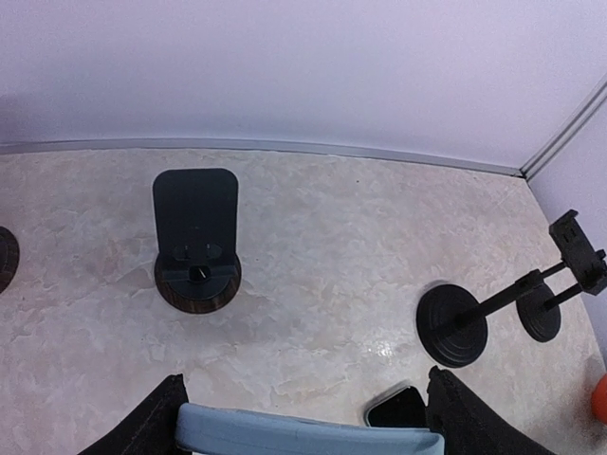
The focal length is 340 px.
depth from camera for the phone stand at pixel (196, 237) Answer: It's roughly 272 mm from the lens.
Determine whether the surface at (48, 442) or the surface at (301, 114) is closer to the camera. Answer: The surface at (48, 442) is nearer the lens.
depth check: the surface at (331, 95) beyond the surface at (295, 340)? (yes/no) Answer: Yes.
